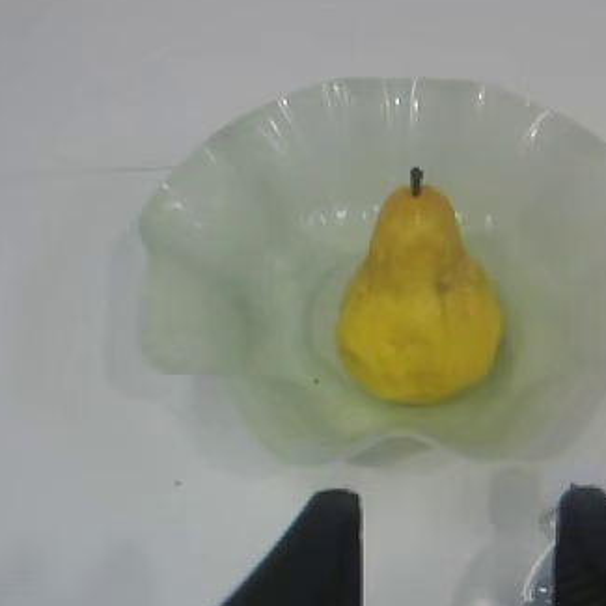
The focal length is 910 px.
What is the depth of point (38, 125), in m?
0.506
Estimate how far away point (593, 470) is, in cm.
37.4
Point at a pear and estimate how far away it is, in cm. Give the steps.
Location: (416, 299)
Opposite edges: (372, 236), (455, 395)
Apparent span = √((455 - 372)² + (395 - 236)²) = 179 px
Real span ≈ 7.0 cm
Distance = focal length × real span / apparent span = 910 × 7.0 / 179 = 35.6 cm
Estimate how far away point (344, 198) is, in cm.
44.7
